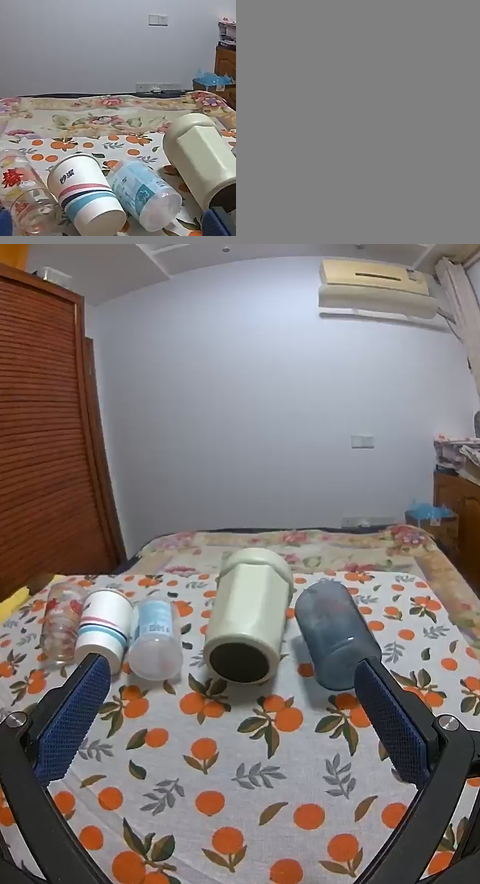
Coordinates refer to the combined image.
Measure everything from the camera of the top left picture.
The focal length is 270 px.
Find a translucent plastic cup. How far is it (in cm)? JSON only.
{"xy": [145, 196], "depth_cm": 27.9}
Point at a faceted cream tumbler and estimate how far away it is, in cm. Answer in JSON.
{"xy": [205, 167], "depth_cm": 30.5}
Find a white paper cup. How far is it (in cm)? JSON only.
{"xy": [88, 200], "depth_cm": 26.5}
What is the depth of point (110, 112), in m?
1.339
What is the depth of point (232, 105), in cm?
196.0
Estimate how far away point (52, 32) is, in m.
2.025
